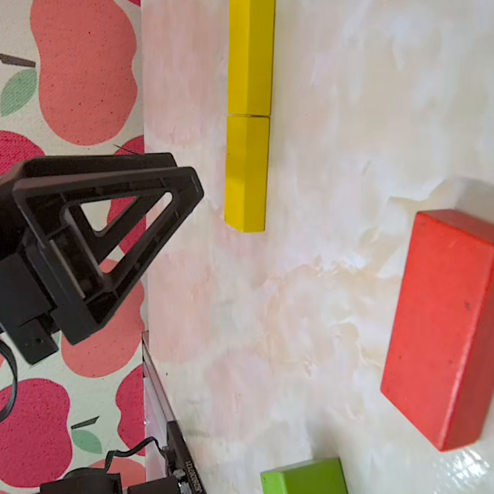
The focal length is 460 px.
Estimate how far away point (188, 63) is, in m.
0.389
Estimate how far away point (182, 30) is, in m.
0.402
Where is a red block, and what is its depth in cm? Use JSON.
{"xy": [470, 262], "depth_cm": 12.0}
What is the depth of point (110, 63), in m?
0.644
